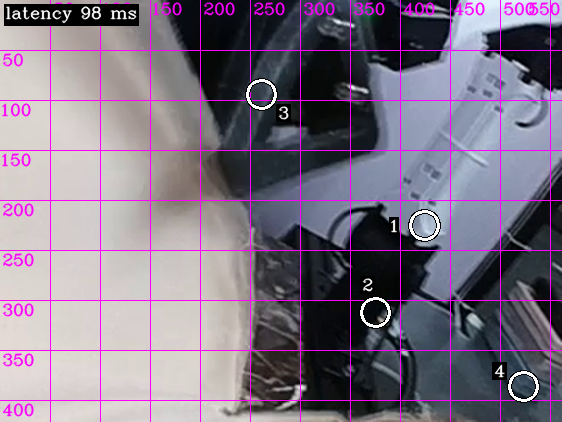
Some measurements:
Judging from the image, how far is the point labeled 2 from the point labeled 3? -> 20 inches
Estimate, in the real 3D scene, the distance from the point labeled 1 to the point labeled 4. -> 14 inches
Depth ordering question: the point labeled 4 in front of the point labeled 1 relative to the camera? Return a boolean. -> False
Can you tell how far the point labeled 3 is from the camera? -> 5 inches
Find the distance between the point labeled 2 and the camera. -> 24 inches
